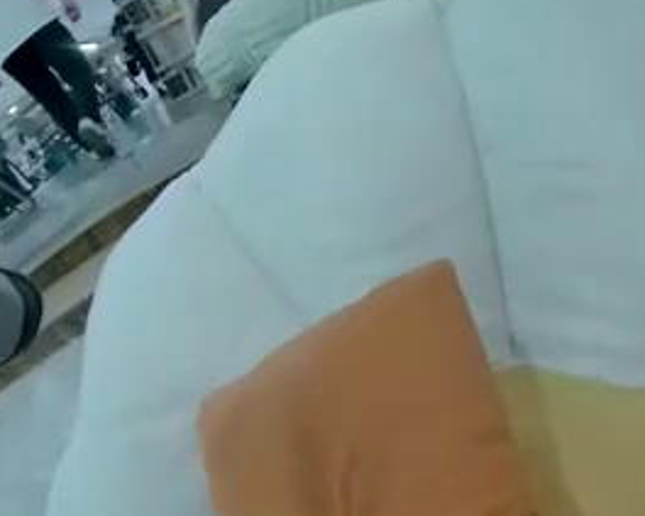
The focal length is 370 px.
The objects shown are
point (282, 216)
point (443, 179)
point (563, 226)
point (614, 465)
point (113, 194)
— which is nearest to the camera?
point (614, 465)

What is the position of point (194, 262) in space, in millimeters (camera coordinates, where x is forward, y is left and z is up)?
(320, 109, -1)

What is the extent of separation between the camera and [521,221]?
0.844 feet

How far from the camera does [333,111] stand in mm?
310

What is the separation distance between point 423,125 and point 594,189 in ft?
0.421

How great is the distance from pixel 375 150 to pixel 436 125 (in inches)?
1.91

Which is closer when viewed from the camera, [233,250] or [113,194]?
[233,250]

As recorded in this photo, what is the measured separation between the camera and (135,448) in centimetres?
24.3

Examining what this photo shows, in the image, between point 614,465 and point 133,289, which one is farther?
point 133,289

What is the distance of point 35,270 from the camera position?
1.282m

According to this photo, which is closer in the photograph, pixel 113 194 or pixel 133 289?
pixel 133 289

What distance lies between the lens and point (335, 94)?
0.312m

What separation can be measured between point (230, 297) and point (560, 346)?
0.860 ft

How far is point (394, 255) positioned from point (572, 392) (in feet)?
0.541

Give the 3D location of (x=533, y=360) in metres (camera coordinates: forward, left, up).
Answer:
(0.250, -0.163, -0.070)

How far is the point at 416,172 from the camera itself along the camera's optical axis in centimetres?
27.9

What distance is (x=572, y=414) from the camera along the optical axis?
202 millimetres

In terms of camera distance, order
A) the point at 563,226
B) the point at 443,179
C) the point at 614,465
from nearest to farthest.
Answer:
the point at 614,465, the point at 563,226, the point at 443,179

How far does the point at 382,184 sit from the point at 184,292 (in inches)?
7.05

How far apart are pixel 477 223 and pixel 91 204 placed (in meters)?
1.588

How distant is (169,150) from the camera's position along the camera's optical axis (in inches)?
59.58

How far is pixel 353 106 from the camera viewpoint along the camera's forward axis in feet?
0.997

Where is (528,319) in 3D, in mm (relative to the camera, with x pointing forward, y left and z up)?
(256, -156, -38)
